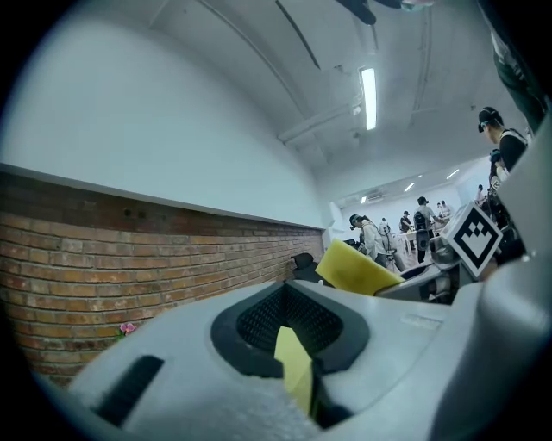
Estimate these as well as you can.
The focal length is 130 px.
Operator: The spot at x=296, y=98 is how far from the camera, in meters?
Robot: 1.523 m
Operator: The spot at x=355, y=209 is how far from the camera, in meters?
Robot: 5.125 m
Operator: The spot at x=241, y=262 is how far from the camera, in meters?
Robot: 0.939 m
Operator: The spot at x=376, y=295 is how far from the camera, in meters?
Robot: 0.146 m
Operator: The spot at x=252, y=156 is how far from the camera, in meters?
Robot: 1.143 m
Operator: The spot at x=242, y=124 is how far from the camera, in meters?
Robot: 1.121 m
